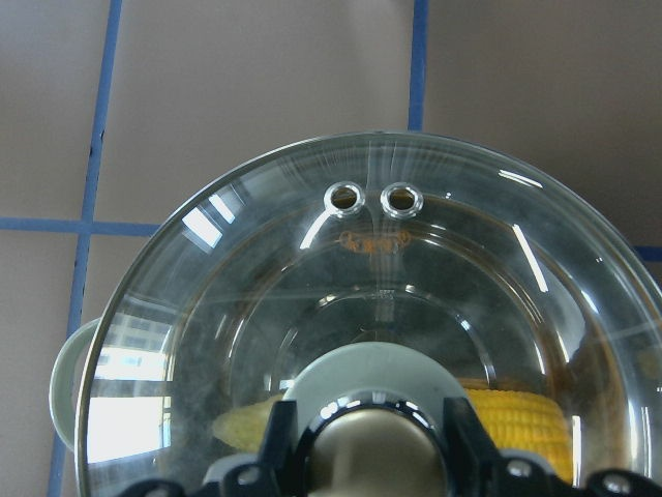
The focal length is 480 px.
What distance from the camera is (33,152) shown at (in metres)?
0.376

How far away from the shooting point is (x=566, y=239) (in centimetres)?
19.6

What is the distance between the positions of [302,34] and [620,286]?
286mm

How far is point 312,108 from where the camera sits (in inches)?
14.05

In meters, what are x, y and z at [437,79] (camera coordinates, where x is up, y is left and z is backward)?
(0.122, -0.073, -0.350)

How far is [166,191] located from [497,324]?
26.2 cm

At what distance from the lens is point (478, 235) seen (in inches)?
8.18

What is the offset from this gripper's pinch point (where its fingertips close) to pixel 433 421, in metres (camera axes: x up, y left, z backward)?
(0.008, -0.017, 0.020)

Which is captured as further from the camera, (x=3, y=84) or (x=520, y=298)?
(x=3, y=84)

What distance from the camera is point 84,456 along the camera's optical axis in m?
0.190

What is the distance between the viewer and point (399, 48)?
1.168ft

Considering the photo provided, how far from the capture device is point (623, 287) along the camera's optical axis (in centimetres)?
18.8

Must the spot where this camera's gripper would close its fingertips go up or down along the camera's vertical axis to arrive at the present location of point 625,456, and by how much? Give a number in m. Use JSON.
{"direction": "down", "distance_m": 0.022}

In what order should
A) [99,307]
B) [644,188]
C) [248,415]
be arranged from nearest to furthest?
[248,415] → [644,188] → [99,307]

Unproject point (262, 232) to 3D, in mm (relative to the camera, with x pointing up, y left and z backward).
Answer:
(6, 34, -215)

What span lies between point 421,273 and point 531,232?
1.93 inches

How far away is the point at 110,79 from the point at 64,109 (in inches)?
1.71

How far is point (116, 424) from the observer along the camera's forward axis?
197 millimetres

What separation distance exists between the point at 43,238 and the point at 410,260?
29.9 cm

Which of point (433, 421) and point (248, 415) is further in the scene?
point (248, 415)

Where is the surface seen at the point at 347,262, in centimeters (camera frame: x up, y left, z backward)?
(-0.8, -0.4, -21.6)

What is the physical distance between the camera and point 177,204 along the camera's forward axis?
358mm

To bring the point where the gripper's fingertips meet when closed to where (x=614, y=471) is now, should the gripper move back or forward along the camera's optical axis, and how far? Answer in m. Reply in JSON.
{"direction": "back", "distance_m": 0.056}

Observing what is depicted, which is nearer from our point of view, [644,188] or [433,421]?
[433,421]

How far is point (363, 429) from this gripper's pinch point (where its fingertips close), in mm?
26

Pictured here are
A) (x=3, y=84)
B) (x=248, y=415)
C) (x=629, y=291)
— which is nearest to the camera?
(x=629, y=291)

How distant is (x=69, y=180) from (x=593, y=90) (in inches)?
15.53
